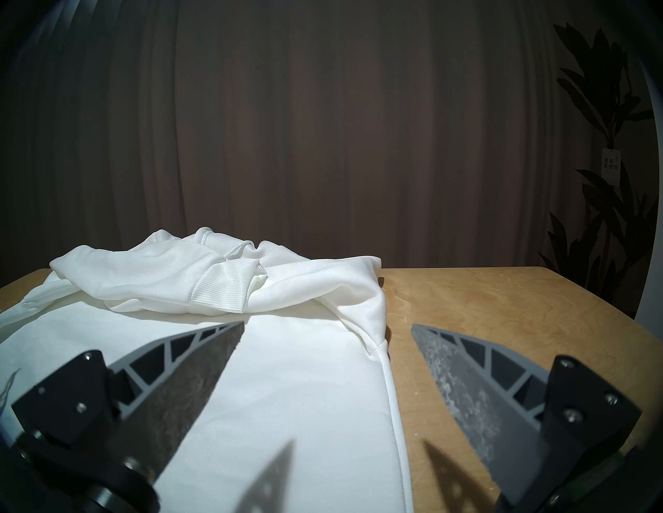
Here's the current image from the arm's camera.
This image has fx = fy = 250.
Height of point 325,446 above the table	0.0 centimetres
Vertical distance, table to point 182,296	3.2 centimetres
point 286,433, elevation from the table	0.0 centimetres
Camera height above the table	15.3 centimetres
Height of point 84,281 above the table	2.9 centimetres
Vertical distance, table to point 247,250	4.7 centimetres
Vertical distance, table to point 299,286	3.9 centimetres
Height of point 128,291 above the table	3.1 centimetres
